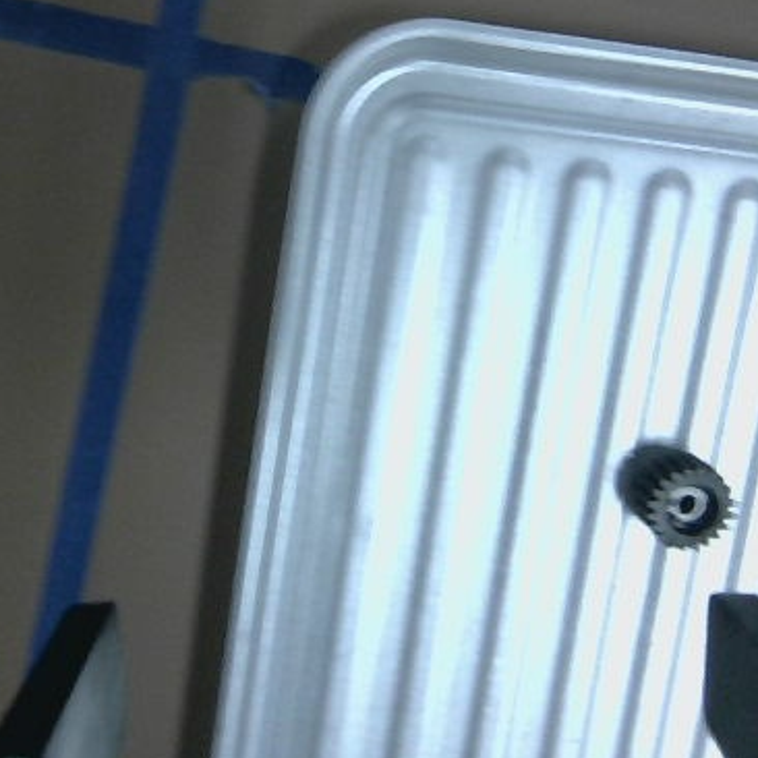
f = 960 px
By how much should the gripper move forward to bring its tips level with the tray gear at pixel x=682, y=502? Answer: 7.0 centimeters
Compute the distance between the fingertips and the ribbed metal tray at pixel x=456, y=396. Answer: 7.0 centimeters
Which direction and how far sideways to align the fingertips with the tray gear at pixel x=682, y=502? Answer: right by 7.1 centimeters
